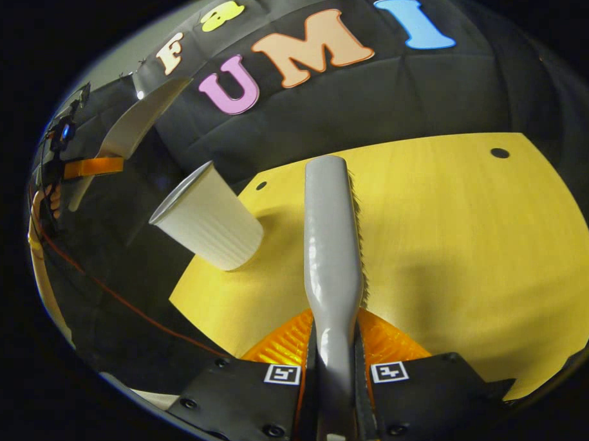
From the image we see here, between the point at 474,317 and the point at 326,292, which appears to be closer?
the point at 326,292

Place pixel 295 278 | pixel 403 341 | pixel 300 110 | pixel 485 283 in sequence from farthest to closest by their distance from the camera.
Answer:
pixel 300 110 > pixel 295 278 > pixel 485 283 > pixel 403 341

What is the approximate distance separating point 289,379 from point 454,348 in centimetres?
23.5

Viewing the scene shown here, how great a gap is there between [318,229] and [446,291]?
0.759 feet

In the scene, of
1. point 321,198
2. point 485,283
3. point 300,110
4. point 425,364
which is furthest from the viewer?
point 300,110

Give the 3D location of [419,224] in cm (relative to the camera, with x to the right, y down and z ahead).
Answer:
(21.0, 0.4, 31.5)

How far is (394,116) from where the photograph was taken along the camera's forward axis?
1.712 feet

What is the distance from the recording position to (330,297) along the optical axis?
0.097m

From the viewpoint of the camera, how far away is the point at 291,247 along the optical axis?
17.97 inches

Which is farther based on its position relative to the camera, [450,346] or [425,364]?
[450,346]

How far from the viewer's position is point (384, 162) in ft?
1.672

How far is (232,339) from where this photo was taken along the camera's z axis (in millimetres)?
342

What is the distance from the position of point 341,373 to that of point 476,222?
1.106 ft

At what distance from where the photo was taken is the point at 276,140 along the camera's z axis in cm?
75.1

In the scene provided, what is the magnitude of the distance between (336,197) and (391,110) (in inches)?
23.13

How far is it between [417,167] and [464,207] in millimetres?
184

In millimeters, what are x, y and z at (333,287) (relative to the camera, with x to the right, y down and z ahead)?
(19, 37, 99)

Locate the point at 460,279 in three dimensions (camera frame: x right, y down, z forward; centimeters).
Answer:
(22.2, 8.7, 21.1)

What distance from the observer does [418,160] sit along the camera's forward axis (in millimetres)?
445

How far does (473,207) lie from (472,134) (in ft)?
1.234

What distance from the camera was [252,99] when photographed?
625 millimetres

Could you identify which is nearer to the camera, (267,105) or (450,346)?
(450,346)

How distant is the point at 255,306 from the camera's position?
0.379 m
